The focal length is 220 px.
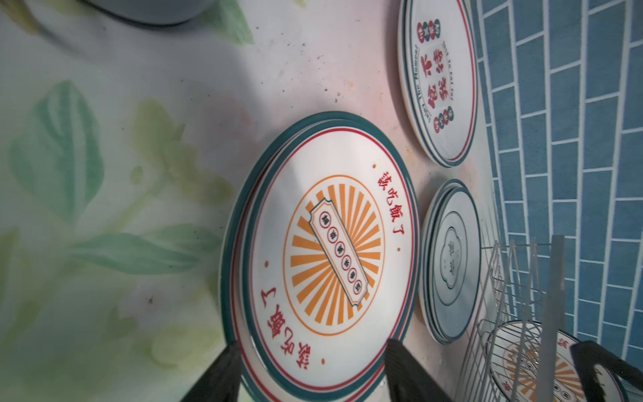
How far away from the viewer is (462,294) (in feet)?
1.078

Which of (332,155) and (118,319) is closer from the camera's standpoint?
(118,319)

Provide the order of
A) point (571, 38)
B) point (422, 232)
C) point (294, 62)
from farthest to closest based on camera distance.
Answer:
1. point (571, 38)
2. point (422, 232)
3. point (294, 62)

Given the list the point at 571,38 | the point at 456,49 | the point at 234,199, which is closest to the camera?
the point at 234,199

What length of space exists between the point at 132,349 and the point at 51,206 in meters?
0.064

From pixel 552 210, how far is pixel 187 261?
725 millimetres

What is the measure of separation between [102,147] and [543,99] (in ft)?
2.118

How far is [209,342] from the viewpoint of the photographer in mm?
123

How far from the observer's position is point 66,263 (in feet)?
0.289

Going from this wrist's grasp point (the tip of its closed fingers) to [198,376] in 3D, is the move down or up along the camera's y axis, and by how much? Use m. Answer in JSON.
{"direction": "down", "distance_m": 0.026}

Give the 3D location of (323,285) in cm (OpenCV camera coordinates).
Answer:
(0.8, 4.5, 16.4)

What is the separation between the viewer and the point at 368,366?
181 millimetres

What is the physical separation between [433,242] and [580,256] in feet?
1.885

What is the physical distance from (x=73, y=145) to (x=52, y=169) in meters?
0.011

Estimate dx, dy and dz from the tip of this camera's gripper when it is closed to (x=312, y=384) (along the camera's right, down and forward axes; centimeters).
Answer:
(0.1, 4.8, 5.1)

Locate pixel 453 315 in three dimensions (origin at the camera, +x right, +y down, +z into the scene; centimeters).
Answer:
(19.1, 12.0, 30.4)

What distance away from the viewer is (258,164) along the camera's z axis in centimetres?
11.4

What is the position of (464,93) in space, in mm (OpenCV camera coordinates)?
(216, -168, 321)

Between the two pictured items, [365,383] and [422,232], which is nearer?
[365,383]

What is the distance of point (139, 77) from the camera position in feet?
0.334

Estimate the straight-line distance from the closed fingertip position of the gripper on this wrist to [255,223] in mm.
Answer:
59

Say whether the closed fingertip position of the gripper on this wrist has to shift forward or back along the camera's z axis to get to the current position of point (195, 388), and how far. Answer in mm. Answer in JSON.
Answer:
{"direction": "back", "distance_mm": 27}

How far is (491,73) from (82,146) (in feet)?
2.057

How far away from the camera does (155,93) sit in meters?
0.106

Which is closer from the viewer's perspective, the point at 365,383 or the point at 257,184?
the point at 257,184

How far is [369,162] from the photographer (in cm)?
18.8

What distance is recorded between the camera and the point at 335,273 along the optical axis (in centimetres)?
17.1
